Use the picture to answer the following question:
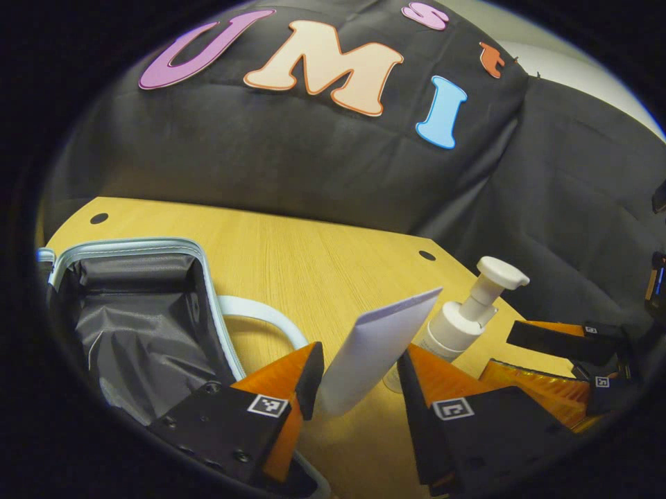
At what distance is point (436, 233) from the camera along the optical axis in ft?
2.173

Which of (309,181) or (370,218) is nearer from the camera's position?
(309,181)

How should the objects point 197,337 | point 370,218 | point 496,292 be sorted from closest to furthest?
1. point 496,292
2. point 197,337
3. point 370,218

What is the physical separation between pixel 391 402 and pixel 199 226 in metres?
0.442

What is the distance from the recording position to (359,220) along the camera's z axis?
0.579 m

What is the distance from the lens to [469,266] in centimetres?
63.6

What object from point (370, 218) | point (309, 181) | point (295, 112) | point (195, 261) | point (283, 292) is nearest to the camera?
point (195, 261)

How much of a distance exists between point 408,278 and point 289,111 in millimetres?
462

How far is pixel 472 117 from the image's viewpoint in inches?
18.79

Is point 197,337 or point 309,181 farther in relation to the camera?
point 309,181

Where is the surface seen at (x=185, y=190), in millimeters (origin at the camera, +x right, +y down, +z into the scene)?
(-346, -153, 413)

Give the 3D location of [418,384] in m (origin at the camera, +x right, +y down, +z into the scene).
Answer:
(0.037, 0.071, 0.079)

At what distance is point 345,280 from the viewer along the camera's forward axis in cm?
34.8

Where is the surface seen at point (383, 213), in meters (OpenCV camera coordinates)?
(0.138, -0.114, 0.588)

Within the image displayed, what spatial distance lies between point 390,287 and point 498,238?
1.701 feet

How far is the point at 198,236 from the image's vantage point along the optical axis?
34.8 centimetres

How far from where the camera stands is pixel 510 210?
561 millimetres

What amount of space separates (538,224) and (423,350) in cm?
79.4

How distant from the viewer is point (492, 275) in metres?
0.106

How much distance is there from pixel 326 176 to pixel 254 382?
0.481 m

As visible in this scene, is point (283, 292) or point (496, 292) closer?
point (496, 292)

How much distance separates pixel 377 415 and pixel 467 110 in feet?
2.710

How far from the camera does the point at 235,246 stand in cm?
35.9
